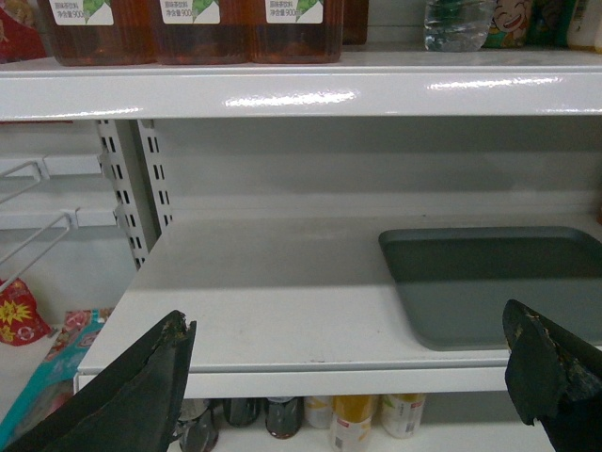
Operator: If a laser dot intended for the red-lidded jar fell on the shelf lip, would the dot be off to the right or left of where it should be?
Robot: Right.
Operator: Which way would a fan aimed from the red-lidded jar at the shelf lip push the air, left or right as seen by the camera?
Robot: Right.
